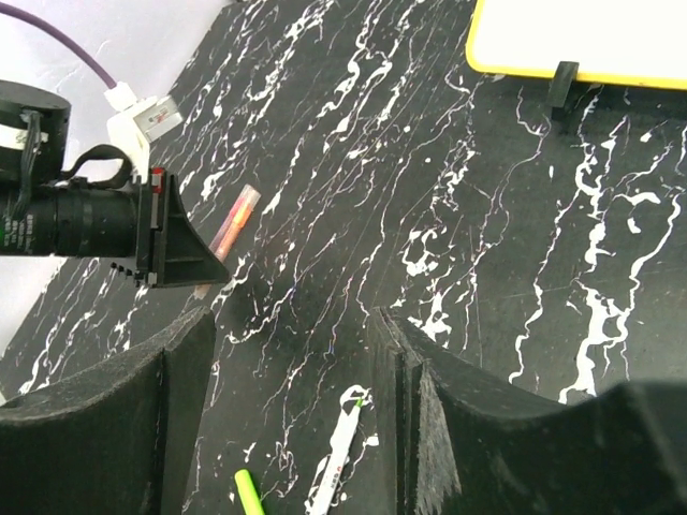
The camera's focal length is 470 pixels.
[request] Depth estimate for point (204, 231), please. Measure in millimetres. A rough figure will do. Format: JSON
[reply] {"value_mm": 525}
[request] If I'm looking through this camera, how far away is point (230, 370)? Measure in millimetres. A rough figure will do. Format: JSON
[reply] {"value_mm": 408}
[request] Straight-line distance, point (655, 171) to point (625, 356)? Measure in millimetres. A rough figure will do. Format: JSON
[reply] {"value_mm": 124}
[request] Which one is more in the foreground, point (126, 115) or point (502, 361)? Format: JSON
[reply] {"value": "point (502, 361)"}
